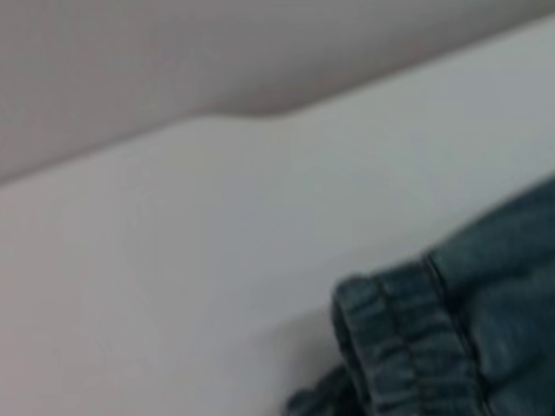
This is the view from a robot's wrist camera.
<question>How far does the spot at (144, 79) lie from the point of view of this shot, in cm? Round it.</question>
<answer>39 cm</answer>
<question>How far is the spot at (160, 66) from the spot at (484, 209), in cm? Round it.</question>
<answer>18 cm</answer>
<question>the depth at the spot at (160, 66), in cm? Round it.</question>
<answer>39 cm</answer>
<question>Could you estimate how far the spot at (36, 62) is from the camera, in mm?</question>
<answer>359 mm</answer>
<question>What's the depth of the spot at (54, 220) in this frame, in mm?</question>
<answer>390 mm</answer>
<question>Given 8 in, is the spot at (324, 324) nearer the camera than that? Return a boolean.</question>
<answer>false</answer>
